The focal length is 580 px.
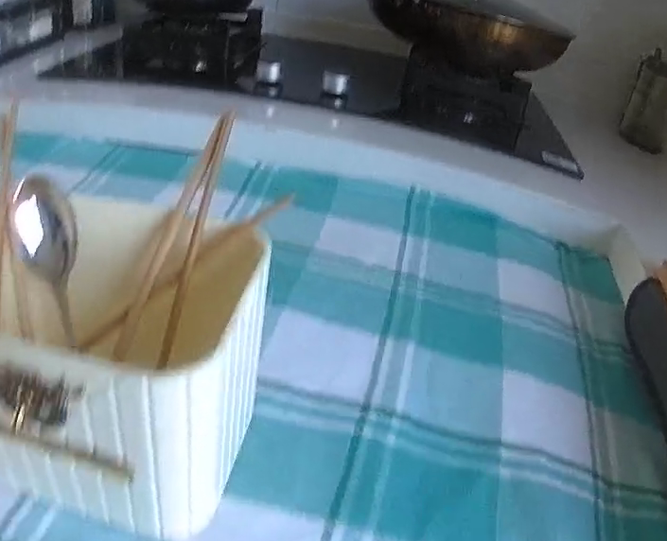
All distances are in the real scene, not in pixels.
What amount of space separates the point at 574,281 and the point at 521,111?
12.73 inches

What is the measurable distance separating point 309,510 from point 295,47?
870mm

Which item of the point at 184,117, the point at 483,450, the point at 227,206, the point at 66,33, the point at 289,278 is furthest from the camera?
the point at 66,33

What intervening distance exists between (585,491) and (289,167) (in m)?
0.46

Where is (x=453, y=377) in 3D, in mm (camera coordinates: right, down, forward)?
(90, 76, 421)

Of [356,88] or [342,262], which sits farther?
[356,88]

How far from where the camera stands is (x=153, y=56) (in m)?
0.84

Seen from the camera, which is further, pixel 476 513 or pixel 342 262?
pixel 342 262

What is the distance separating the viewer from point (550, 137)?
0.80m

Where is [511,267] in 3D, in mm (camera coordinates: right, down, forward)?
(182, -9, 578)

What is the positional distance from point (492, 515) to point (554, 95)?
38.88 inches

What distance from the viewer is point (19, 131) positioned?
0.68 m

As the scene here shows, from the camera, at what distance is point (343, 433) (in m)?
0.36

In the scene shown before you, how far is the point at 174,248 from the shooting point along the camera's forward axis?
1.018 feet

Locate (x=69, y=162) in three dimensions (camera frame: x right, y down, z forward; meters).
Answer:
(-0.301, -0.139, 0.628)

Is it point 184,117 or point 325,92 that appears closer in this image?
point 184,117

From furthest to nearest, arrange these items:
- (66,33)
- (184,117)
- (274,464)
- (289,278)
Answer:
(66,33)
(184,117)
(289,278)
(274,464)

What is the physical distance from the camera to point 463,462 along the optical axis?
355 millimetres

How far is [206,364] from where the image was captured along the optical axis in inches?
8.60

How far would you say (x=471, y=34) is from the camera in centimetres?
71.6

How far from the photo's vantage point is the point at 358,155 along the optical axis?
2.099 feet

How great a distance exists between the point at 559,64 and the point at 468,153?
0.56m

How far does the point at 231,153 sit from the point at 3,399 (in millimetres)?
472
